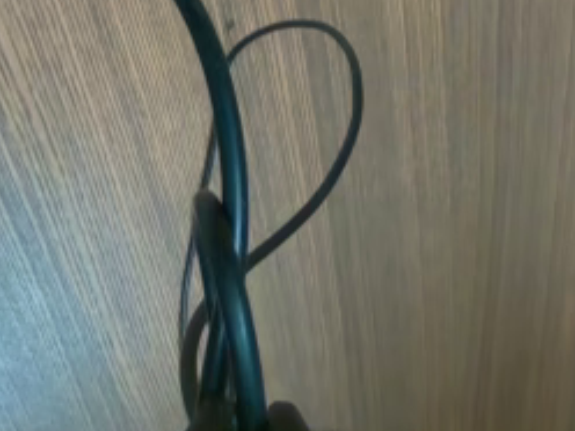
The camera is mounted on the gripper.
Prompt: please estimate depth for the spot at pixel <508, 205>
Give it in centimeters.
Response: 54.1 centimeters

Prompt: please estimate depth for the spot at pixel <453, 5>
Give it in centimeters.
Response: 42.9 centimeters

Prompt: please estimate depth for the spot at pixel <497, 161>
Give it in centimeters.
Response: 51.2 centimeters

Prompt: please estimate depth for the spot at pixel <323, 246>
Give it in centimeters.
Response: 46.5 centimeters

Prompt: please estimate depth for the spot at pixel <508, 253>
Give it in centimeters.
Response: 56.9 centimeters

Prompt: please estimate depth for the spot at pixel <270, 267>
Give it in centimeters.
Response: 45.1 centimeters

Prompt: how about the spot at pixel <376, 207>, is it farther than 34 centimeters from the camera
Response: yes

